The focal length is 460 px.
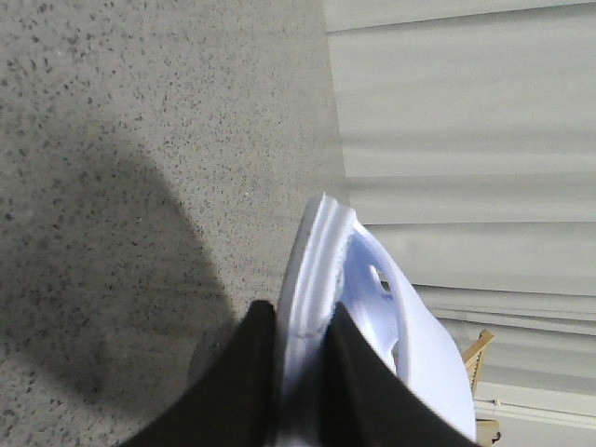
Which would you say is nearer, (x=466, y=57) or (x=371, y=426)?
(x=371, y=426)

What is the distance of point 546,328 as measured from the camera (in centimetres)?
100.1

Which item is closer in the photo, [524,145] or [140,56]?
[140,56]

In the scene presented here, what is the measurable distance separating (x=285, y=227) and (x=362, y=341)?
0.352 meters

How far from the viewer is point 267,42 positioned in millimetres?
371

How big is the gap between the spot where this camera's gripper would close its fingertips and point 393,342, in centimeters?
5.7

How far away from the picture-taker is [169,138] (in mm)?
241

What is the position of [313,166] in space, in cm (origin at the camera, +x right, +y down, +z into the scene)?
(1.7, -4.6, 54.0)

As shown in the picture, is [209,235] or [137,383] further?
[209,235]

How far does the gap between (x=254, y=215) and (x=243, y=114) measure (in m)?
0.081

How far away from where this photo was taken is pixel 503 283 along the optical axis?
91.1 cm

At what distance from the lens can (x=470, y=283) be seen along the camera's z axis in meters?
0.936

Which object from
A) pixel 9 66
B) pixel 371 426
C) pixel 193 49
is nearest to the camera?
pixel 371 426

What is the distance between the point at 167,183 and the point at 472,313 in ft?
3.089

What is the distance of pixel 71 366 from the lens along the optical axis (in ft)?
0.596

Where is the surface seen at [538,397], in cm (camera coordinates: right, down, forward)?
(63.5, 50.9, 122.6)

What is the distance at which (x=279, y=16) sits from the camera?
397 mm

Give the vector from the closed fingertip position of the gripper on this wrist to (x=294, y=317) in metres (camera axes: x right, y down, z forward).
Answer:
(0.000, -0.009, -0.018)

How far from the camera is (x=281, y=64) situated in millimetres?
410

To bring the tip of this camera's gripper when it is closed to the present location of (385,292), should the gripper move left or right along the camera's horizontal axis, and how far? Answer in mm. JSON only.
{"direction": "right", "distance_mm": 30}

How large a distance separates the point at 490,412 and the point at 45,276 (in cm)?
146.8

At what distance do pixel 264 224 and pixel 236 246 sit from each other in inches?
2.34

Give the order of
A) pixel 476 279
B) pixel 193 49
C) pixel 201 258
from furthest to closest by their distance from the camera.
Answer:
pixel 476 279 > pixel 201 258 > pixel 193 49

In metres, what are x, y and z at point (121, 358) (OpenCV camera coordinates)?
(-0.081, 0.070, 0.212)

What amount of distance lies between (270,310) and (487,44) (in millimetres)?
534

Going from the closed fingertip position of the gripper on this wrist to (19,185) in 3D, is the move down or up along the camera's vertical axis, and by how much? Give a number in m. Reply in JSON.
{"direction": "up", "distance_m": 0.039}

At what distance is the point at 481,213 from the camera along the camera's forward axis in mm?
761
